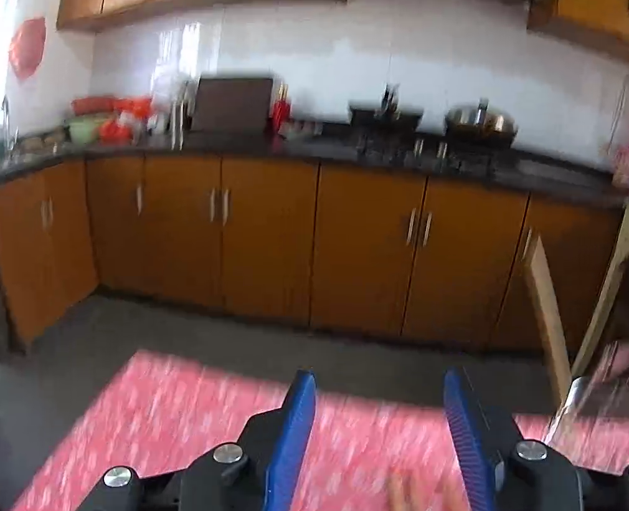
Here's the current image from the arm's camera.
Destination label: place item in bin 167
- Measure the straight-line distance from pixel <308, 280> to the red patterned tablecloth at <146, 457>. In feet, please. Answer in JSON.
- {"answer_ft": 3.8}
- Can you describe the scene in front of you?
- I'm looking at a kitchen with brown wooden cabinets under a dark countertop that holds cookware and other items. White tiles cover the wall behind it. Closer to me, my two blue-faced gripper fingers are over a surface covered with a pinkish-red patterned cloth.
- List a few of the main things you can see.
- Cabinets, countertop, pots on the stove, patterned cloth, gripper fingers
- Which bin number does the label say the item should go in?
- Bin 167
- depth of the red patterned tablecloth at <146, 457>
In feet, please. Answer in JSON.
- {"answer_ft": 1.0}
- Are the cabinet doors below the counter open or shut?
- The cabinet doors below the counter are shut.
